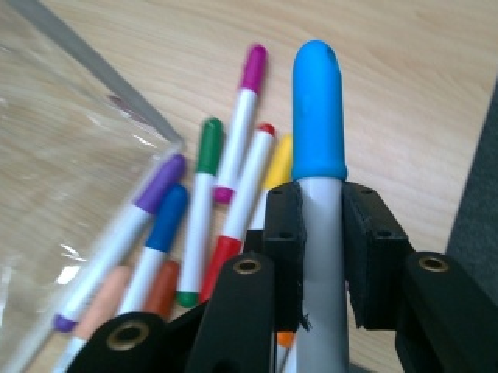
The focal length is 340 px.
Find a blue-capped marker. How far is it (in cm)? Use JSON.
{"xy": [175, 202], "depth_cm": 23.2}
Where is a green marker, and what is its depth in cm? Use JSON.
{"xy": [195, 244], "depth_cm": 22.2}
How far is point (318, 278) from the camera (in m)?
0.097
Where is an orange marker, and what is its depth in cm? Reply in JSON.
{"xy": [161, 297], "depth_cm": 21.1}
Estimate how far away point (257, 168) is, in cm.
24.0
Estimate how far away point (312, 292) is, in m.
0.096
